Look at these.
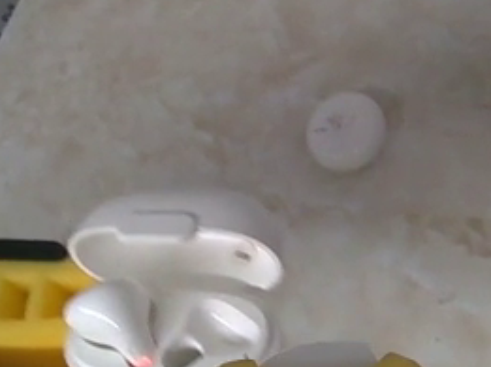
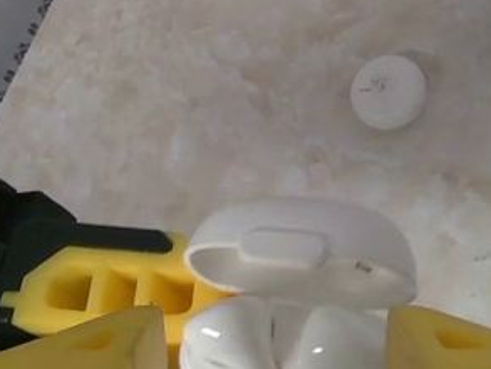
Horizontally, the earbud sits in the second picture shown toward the right.
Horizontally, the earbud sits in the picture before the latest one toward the left.
